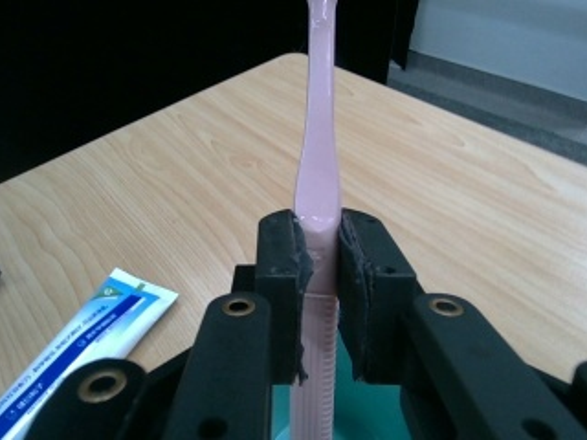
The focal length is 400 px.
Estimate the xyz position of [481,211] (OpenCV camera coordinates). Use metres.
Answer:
(0.148, -0.007, 0.317)

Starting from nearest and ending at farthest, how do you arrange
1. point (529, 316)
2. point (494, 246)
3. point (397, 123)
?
point (529, 316) → point (494, 246) → point (397, 123)

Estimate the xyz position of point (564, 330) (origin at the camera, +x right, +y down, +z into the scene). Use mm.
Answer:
(164, 67, 245)

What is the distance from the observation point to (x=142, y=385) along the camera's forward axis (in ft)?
0.185

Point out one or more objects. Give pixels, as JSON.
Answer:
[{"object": "pink plastic toothbrush", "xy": [320, 138]}]

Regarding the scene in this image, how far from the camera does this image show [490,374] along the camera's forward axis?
5.4 centimetres

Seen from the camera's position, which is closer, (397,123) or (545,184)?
(545,184)

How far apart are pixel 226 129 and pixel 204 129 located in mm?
25

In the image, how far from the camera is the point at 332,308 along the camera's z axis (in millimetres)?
94

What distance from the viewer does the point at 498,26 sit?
137.9 centimetres

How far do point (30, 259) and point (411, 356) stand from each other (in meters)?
0.346

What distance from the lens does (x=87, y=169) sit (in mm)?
400

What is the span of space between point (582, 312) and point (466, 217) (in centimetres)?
9.7

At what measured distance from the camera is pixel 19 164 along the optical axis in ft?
2.175

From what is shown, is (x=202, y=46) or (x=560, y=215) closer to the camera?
(x=560, y=215)

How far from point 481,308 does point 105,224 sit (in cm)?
30.1

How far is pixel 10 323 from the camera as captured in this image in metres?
0.279

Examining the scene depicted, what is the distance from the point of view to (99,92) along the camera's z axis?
701mm
